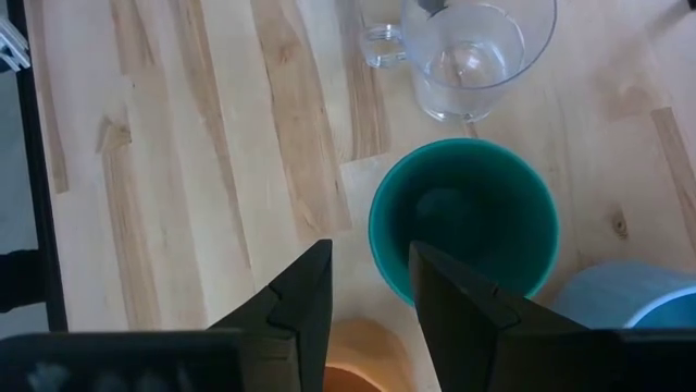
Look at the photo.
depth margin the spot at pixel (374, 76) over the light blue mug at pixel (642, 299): 11.7 cm
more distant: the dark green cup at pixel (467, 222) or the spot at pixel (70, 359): the dark green cup at pixel (467, 222)
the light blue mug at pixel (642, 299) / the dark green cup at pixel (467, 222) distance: 10.3 cm
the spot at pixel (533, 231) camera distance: 15.8 cm
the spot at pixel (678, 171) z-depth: 22.3 cm
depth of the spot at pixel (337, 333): 24.6 cm
